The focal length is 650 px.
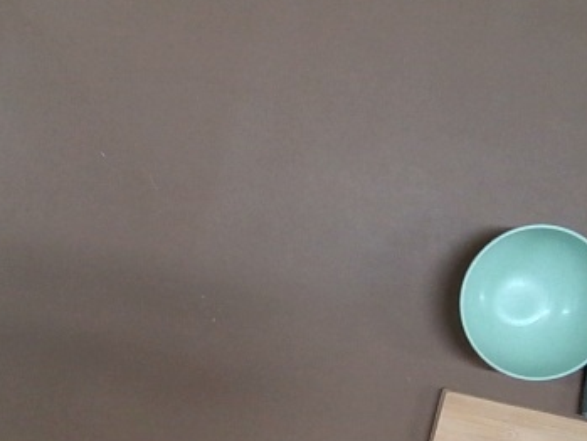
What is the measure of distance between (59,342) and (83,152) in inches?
7.20

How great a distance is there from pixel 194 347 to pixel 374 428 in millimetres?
187

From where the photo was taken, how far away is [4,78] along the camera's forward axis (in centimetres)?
62.0

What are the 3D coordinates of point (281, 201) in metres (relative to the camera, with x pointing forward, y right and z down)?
(0.611, -0.012, -0.017)

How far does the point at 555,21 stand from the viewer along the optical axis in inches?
24.07

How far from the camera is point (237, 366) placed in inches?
23.87

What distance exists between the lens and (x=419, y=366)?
604 millimetres

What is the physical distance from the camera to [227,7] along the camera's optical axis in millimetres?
618

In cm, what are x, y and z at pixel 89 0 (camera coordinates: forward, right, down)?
(62.1, -19.0, -20.3)

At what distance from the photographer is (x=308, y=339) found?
0.606 metres

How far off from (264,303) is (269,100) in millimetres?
189

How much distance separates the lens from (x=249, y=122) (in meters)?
0.614

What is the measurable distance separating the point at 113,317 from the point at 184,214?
0.391ft

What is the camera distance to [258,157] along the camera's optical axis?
0.613 metres

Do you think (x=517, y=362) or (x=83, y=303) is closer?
(x=517, y=362)

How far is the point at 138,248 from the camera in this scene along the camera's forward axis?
612 mm

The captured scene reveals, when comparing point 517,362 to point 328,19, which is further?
point 328,19

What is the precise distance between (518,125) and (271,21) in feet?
0.803

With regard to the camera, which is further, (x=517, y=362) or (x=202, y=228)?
(x=202, y=228)

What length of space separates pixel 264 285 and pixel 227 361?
0.080 meters

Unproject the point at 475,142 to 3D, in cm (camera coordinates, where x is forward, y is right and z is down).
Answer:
(60.9, 16.5, -7.0)
